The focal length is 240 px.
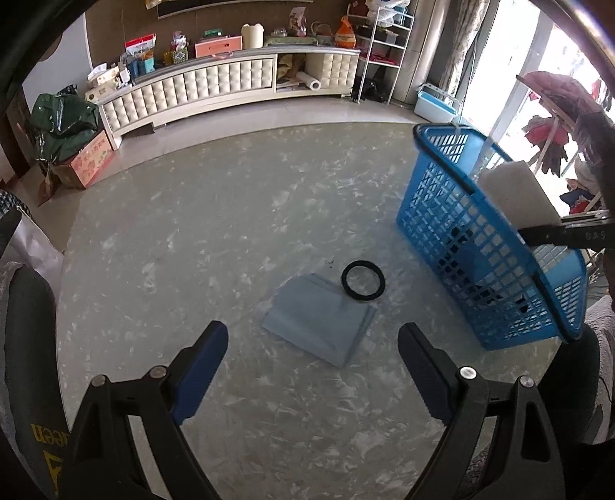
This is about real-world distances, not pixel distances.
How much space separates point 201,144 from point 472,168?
0.434m

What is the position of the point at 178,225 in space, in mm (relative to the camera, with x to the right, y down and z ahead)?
(-162, -40, 255)

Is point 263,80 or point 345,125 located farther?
point 263,80

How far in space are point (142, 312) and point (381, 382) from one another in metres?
0.250

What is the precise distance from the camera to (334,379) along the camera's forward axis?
0.190 m

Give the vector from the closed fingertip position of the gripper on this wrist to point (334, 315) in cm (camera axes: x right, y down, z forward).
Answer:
(2.2, 1.8, 8.2)

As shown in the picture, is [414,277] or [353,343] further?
[414,277]

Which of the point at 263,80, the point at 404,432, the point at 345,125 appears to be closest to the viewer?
the point at 404,432

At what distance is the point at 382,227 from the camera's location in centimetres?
28.2

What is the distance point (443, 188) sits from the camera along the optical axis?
0.182m

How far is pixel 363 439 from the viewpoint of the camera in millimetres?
161

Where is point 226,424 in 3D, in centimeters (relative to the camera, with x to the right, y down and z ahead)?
(-7.3, 14.5, 15.8)

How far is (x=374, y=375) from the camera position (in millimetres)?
193

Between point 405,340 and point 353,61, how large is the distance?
1754mm

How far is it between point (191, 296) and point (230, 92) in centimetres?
140.3

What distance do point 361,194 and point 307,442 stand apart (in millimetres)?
296

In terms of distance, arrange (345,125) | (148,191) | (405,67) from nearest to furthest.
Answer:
1. (148,191)
2. (345,125)
3. (405,67)

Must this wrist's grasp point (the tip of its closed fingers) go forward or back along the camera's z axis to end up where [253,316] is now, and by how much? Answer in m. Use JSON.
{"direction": "forward", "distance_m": 0.082}

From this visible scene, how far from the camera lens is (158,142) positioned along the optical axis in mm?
1009

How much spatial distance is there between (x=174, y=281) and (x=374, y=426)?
24.5 cm

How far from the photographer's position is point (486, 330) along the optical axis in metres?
0.197

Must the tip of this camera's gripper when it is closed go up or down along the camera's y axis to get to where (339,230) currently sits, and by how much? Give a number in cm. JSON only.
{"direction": "up", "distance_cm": 6.7}

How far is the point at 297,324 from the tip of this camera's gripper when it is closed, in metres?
0.080

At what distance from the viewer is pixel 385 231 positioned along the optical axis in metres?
0.279

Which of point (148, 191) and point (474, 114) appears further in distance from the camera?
point (474, 114)

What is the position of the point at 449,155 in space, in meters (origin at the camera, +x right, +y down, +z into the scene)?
(0.182, -0.134, 0.248)

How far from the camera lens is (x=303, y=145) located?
1.173 ft
